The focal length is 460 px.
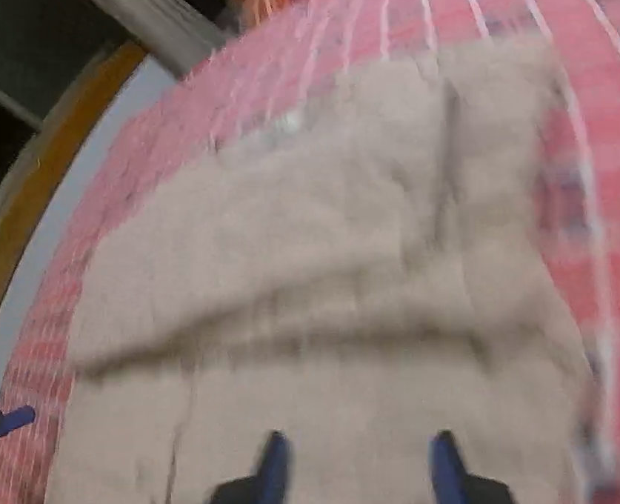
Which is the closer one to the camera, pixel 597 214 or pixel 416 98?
pixel 597 214

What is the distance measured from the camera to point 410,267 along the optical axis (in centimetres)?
20.1

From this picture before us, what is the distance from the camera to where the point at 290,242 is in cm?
26.2

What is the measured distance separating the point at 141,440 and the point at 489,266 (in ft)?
0.877

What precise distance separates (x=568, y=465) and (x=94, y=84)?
7.621 feet

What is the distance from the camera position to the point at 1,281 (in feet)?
4.812

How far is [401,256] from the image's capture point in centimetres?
20.6

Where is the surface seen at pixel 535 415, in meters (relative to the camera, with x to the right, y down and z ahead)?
(0.086, 0.060, 0.148)

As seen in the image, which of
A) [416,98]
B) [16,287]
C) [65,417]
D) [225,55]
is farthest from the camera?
[16,287]

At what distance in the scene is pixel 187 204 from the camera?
38.7cm

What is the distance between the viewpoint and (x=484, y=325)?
6.84 inches

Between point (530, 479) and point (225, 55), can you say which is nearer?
point (530, 479)

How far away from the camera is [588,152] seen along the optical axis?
206 millimetres

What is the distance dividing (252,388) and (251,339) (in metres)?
0.031

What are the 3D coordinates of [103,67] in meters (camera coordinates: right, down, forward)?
(-1.040, -0.955, 1.967)

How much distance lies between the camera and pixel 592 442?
0.420 ft

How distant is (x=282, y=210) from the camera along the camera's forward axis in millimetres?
286

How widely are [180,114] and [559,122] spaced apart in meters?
0.711

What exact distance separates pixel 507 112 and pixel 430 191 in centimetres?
8.4

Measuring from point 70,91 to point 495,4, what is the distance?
81.12 inches

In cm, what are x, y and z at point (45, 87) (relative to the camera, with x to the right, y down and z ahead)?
(-125.7, -83.0, 177.8)

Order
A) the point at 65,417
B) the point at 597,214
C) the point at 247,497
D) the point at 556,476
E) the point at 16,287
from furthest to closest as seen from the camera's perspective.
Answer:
1. the point at 16,287
2. the point at 65,417
3. the point at 597,214
4. the point at 556,476
5. the point at 247,497

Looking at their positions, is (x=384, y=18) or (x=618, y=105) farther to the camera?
(x=384, y=18)
